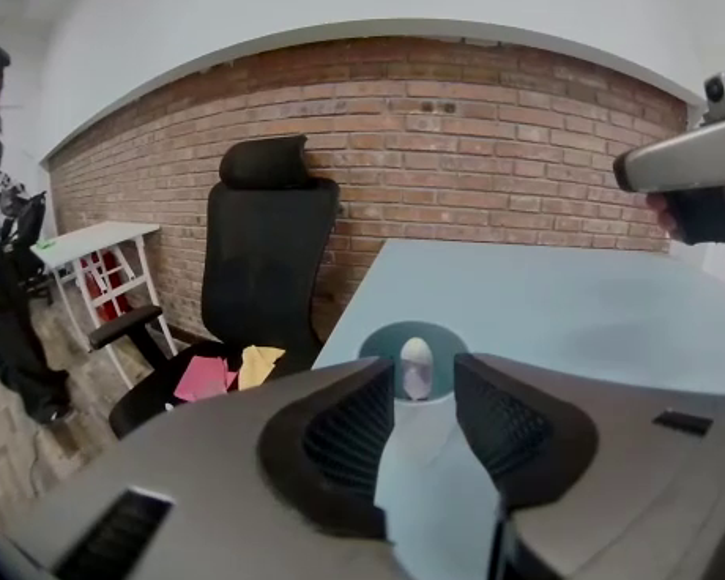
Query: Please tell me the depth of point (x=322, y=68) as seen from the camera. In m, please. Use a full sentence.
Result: The range from the camera to point (x=322, y=68) is 0.565 m.
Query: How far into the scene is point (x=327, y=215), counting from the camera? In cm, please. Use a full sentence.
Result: From the viewpoint of this photo, point (x=327, y=215) is 65.2 cm away.
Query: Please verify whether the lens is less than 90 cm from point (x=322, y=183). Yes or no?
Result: Yes
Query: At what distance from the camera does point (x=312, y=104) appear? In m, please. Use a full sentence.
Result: Seen from the camera, point (x=312, y=104) lies at a depth of 0.629 m.
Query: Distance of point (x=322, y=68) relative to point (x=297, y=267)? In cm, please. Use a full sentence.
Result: Point (x=297, y=267) and point (x=322, y=68) are 63.9 cm apart.
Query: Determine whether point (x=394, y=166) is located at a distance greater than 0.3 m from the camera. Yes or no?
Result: Yes
